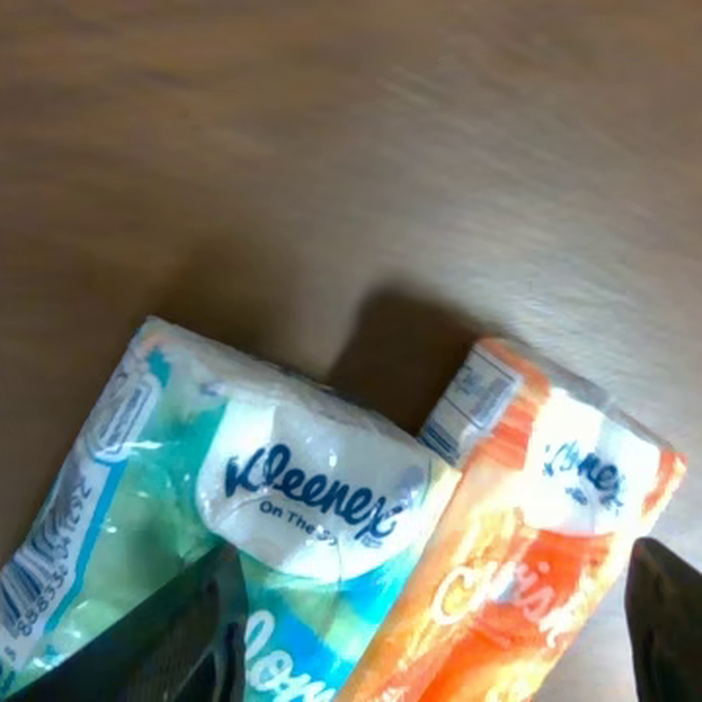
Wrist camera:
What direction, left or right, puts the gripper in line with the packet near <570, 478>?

right

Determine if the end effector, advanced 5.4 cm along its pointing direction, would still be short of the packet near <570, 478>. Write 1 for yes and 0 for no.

0

